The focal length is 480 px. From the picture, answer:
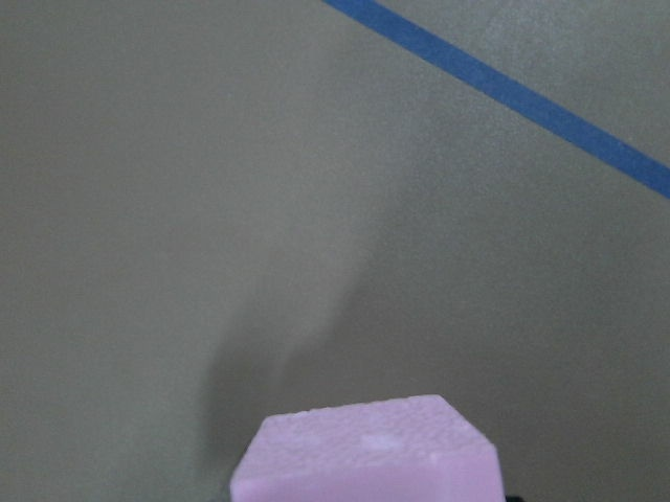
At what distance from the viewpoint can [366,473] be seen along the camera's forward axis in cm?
10.8

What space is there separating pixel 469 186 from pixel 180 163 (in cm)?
10.5

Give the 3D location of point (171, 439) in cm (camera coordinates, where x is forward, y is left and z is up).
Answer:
(16.7, 5.7, -6.6)

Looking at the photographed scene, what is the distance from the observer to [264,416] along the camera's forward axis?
0.552 feet

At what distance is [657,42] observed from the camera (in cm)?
18.0

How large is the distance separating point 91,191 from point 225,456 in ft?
0.35

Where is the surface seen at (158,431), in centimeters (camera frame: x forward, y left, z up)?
(16.8, 6.1, -6.3)

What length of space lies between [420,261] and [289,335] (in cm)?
5.3

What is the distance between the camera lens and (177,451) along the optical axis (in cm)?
16.7

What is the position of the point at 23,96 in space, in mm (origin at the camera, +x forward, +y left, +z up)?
(178, 115, 57)

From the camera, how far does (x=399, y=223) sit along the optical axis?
17.4 cm

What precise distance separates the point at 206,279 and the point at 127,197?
4.2 cm

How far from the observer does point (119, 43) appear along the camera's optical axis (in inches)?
7.09

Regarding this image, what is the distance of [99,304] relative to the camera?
17.1 cm

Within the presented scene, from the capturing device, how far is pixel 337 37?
18.0 centimetres

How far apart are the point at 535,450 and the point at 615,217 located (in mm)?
88

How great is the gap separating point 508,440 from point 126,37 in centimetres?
20.1

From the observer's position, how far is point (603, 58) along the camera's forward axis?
179 millimetres
